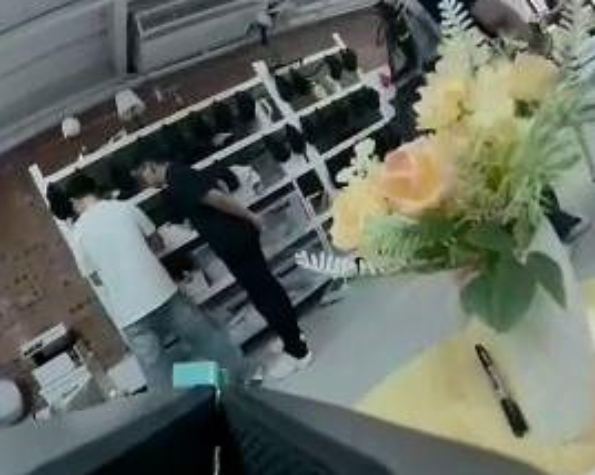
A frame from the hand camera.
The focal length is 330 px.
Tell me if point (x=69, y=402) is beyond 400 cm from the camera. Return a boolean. false
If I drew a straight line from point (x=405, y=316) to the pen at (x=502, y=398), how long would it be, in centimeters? 172 cm
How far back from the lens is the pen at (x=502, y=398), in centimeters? 32 cm
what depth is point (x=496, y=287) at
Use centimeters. 18 cm
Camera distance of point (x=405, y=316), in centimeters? 195 cm
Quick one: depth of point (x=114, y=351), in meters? 2.47 m
